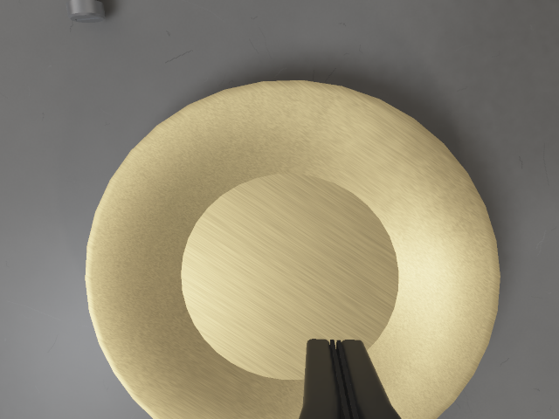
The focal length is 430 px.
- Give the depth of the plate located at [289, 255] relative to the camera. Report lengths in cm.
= 21.0
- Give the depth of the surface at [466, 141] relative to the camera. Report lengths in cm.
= 19.9
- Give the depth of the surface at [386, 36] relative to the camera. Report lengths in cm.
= 19.2
